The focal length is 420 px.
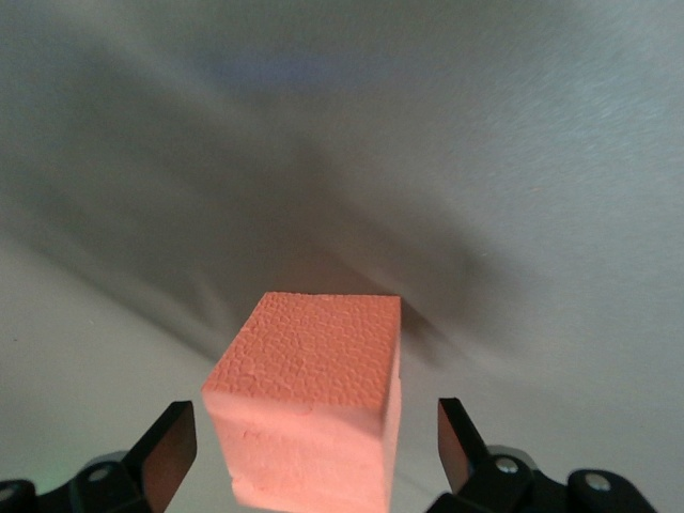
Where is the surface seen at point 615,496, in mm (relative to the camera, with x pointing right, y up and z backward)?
(60, -53, -91)

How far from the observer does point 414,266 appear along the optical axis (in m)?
0.160

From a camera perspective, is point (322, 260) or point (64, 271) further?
point (64, 271)

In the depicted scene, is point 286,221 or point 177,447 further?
point 286,221

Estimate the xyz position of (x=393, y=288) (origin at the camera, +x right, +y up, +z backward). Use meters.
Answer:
(0.020, -0.012, -0.166)

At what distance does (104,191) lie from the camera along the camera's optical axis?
0.174 metres

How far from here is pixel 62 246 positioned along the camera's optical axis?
0.193 m

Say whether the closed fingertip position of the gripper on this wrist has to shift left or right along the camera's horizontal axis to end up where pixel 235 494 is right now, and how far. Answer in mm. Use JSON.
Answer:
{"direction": "left", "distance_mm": 30}

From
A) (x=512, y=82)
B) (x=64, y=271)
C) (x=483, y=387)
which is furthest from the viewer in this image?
(x=64, y=271)

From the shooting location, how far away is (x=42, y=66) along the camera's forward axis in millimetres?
153

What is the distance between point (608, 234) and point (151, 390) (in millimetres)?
232

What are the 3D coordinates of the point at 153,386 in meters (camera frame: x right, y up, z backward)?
(-0.106, -0.071, -0.227)

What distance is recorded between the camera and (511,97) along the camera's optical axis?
126 millimetres

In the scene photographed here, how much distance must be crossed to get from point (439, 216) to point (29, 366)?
25.3 centimetres

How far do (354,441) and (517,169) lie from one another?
0.101 meters

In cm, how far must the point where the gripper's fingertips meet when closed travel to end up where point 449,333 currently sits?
6.1

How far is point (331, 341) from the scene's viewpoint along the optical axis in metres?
0.145

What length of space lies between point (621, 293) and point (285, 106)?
136 millimetres

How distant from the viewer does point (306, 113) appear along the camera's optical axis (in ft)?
0.463

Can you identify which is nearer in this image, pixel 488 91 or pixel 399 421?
pixel 488 91

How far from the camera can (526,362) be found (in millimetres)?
169

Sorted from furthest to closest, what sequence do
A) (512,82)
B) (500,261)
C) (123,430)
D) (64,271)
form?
(123,430) → (64,271) → (500,261) → (512,82)

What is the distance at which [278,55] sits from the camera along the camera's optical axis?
0.440 feet

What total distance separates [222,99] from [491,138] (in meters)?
0.092

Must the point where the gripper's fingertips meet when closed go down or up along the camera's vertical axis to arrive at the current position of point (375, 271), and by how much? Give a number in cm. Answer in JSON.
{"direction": "up", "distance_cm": 5.4}

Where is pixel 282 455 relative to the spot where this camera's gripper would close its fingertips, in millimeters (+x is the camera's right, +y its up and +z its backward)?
(-9, -5, 30)

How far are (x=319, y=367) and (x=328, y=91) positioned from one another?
9.1 centimetres
